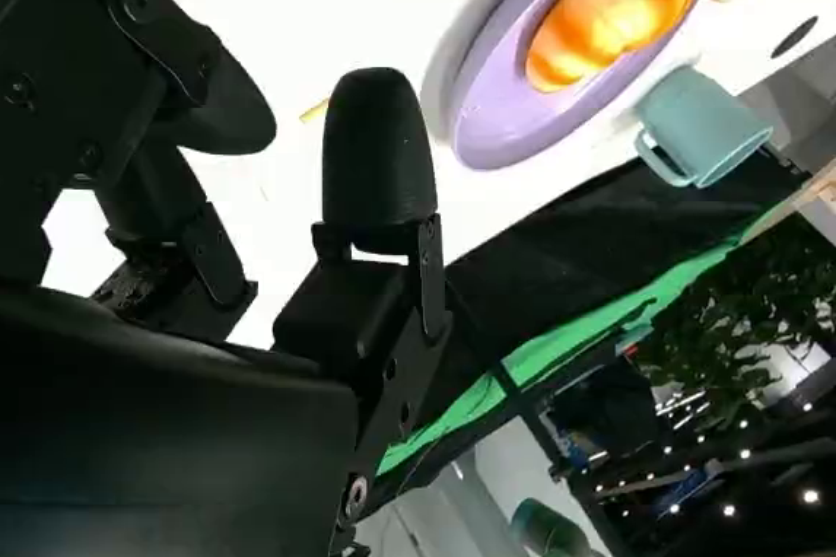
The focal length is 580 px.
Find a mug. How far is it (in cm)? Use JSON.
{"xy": [705, 130], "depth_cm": 50.3}
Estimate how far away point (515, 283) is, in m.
1.00
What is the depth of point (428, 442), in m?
1.05
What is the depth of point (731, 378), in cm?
389.9
